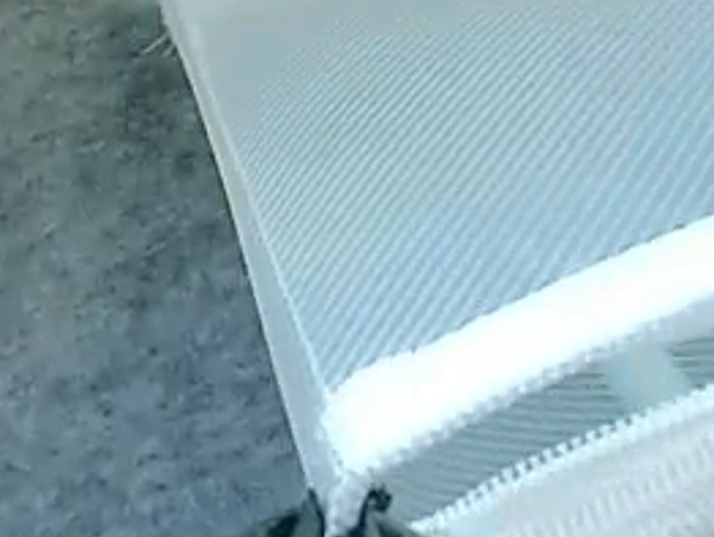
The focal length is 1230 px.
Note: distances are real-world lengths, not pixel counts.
How far off is point <203, 159> from point <121, 472>?
8.0 cm
Say which is more distant from the camera: point <543, 333> or point <113, 402>.
Point <113, 402>
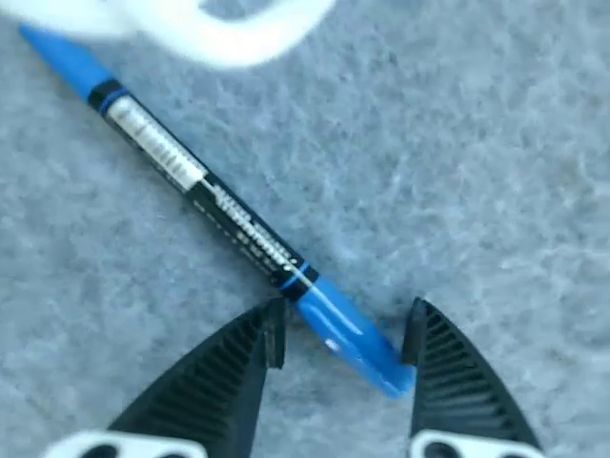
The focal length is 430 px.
How far off is point <449, 289> from point <210, 85>?
8.8 cm
